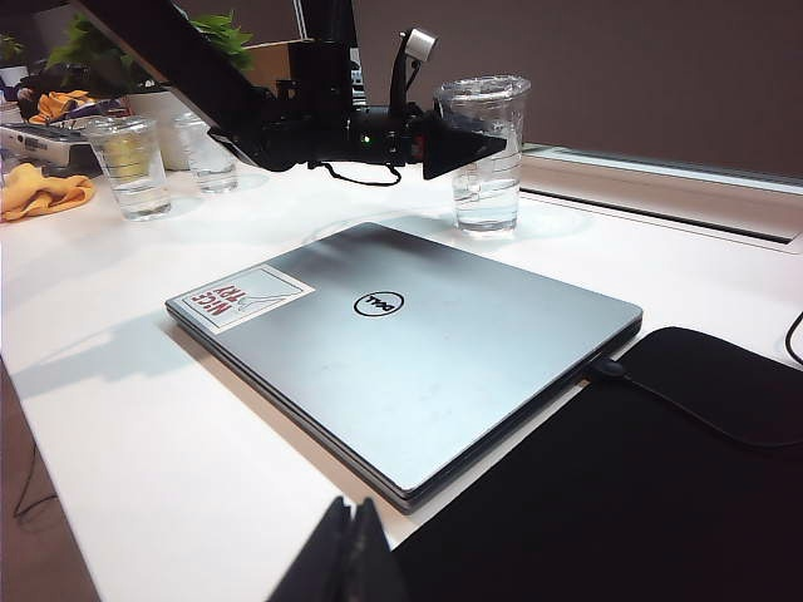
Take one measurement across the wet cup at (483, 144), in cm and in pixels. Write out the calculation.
True size ≈ 14.9 cm
Edges: (483, 77), (483, 231)
Size in the image = 231 − 77 = 154 px
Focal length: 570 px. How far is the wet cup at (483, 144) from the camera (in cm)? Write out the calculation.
Distance = focal length × true size ÷ size in the image = 570 × 14.9 ÷ 154 = 55.1 cm
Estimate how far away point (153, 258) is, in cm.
64.5
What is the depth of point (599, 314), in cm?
40.0
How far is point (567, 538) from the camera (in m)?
0.259
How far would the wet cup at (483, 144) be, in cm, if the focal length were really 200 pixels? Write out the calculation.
Distance = focal length × true size ÷ size in the image = 200 × 14.9 ÷ 154 = 19.4 cm
